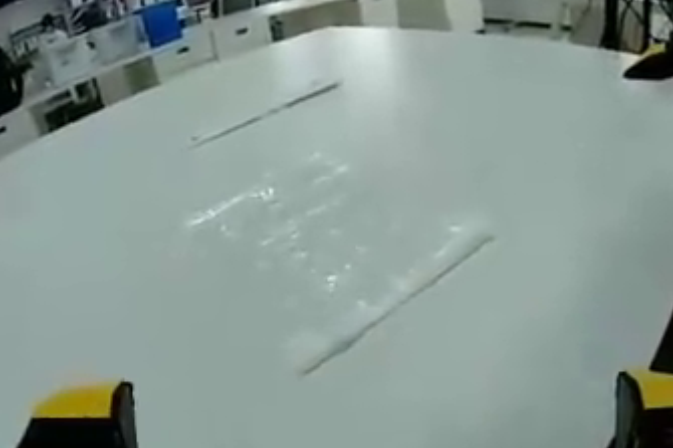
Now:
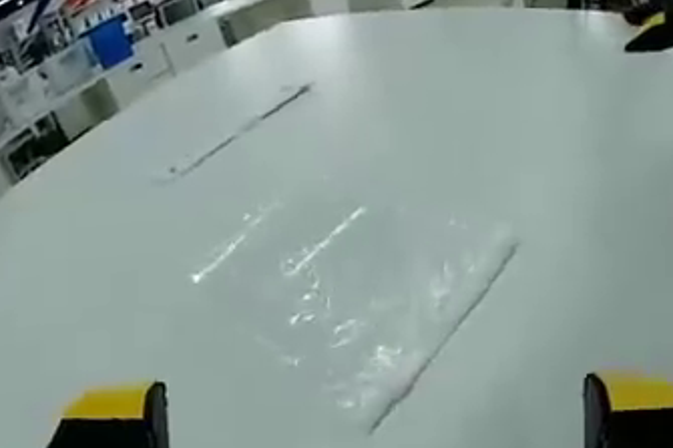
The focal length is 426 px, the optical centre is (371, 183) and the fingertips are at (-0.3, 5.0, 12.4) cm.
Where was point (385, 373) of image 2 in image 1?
[338, 327]
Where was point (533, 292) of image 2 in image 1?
[495, 279]
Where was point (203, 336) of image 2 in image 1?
[184, 278]
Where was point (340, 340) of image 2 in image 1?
[306, 294]
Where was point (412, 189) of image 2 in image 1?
[408, 180]
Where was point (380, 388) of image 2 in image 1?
[328, 337]
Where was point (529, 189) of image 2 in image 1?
[514, 193]
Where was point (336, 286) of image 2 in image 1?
[316, 249]
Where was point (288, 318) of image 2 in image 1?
[264, 271]
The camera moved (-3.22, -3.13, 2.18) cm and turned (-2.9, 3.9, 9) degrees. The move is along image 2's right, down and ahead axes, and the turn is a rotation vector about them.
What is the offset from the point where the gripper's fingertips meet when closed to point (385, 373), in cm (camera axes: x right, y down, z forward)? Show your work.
Same point in image 1: (338, 327)
Lens distortion: too large to triangulate
Estimated depth ≈ 23.0 cm
Right of the camera ≈ 0.8 cm
Down from the camera ≈ 11.1 cm
Offset = (right, down, depth) − fingertips = (0.8, 11.1, 23.0) − (-0.3, 5.0, 12.4) = (1.1, 6.1, 10.6) cm
Would closing now pinch that exact spot? no
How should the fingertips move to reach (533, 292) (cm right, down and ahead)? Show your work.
Same point in image 1: (495, 279)
Lens distortion: too large to triangulate
Estimated depth ≈ 25.0 cm
Right of the camera ≈ 10.3 cm
Down from the camera ≈ 6.9 cm
Offset = (right, down, depth) − fingertips = (10.3, 6.9, 25.0) − (-0.3, 5.0, 12.4) = (10.6, 1.9, 12.6) cm
Would closing now pinch that exact spot? no
